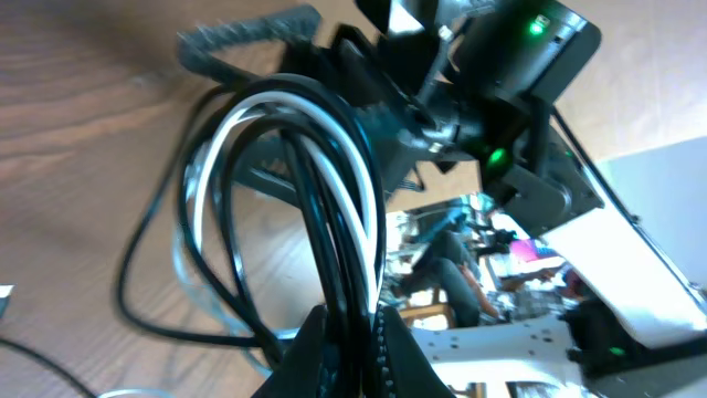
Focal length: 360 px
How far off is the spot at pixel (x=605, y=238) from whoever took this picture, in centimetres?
27.5 cm

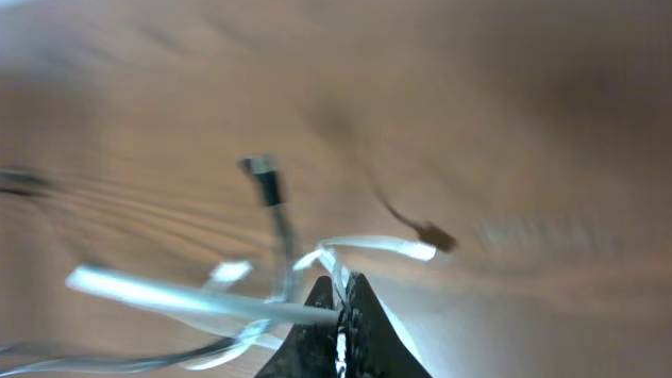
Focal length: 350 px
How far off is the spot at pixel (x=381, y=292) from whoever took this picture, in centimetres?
26.9 cm

